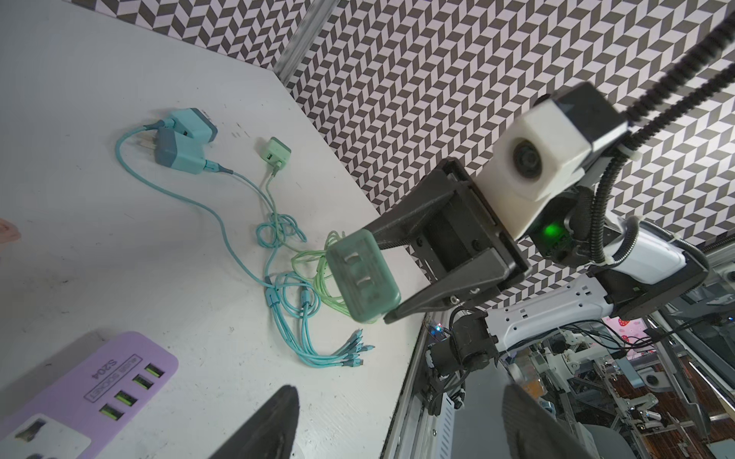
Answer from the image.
- does pixel (219, 49) sit closer to the lens than pixel (95, 114) does
Answer yes or no.
- no
- Can you tell me which is farther away, pixel (161, 137) or pixel (138, 303)? Answer in a sentence.
- In terms of distance to the camera, between pixel (161, 137) and pixel (138, 303) the larger belongs to pixel (161, 137).
- Give me the direct distance from pixel (161, 137) to pixel (618, 194). Tell me briefly.
- The estimated distance from pixel (618, 194) to pixel (161, 137) is 890 mm.
- Is it pixel (588, 127) or pixel (278, 313) that's closer to the camera? Answer in a sentence.
- For pixel (588, 127) versus pixel (278, 313), closer to the camera is pixel (588, 127).
- What is the distance between pixel (138, 303) and pixel (95, 114), measured point to point? Answer in a sentence.
- Pixel (95, 114) lies at a distance from pixel (138, 303) of about 230 mm.
- Has pixel (618, 194) got more than 500 mm of space between it and the camera? Answer yes or no.
- yes
- Measure pixel (588, 127) to pixel (278, 313), straight line. Answer in a sentence.
- Pixel (278, 313) lies at a distance from pixel (588, 127) of about 351 mm.
